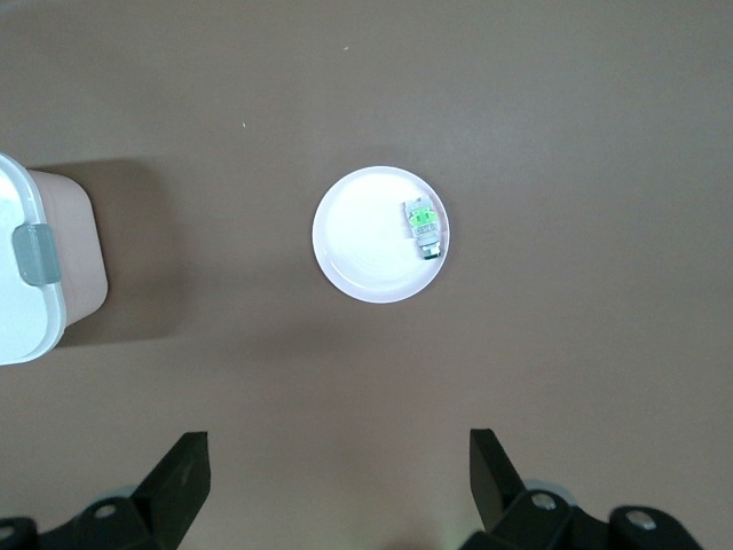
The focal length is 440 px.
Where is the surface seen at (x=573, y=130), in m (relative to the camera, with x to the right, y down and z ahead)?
(0.270, -0.194, 0.582)

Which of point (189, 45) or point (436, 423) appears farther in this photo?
point (436, 423)

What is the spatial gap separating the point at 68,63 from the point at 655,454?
99.8 cm

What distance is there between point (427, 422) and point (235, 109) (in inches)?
20.41

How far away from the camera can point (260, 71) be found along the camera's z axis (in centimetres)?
57.7

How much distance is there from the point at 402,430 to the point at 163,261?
42.6 centimetres

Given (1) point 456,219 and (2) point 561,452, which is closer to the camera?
(1) point 456,219

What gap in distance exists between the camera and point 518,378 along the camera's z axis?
2.117 feet

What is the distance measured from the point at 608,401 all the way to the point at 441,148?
44.2 cm

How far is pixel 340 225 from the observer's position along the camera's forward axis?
0.605 meters

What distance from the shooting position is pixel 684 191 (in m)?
0.593

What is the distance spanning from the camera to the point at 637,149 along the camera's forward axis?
0.585 metres

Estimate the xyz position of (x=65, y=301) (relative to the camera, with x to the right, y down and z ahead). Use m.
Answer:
(-0.351, 0.029, 0.508)

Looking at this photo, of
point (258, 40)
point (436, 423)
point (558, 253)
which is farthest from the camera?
point (436, 423)

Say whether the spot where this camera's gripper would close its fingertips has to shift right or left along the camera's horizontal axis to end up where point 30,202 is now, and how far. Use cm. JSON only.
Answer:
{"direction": "left", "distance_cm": 34.7}

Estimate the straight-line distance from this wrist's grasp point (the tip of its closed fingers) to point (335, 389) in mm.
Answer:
503

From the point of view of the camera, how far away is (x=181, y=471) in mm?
126

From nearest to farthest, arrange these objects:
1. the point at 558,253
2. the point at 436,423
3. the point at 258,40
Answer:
1. the point at 258,40
2. the point at 558,253
3. the point at 436,423

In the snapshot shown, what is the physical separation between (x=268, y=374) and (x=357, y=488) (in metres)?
0.228

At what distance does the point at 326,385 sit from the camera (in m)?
0.653

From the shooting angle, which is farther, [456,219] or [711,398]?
[711,398]

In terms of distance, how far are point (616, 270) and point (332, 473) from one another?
512mm

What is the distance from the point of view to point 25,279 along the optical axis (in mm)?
470

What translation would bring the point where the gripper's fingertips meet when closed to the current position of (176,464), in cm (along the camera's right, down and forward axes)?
(-4.4, -0.7, -3.9)

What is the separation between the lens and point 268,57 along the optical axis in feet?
1.882

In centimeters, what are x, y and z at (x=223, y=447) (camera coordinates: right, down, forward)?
(-22.2, 26.1, 67.5)

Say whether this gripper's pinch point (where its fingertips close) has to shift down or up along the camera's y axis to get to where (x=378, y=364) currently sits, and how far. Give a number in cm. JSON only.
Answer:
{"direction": "down", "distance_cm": 6.8}
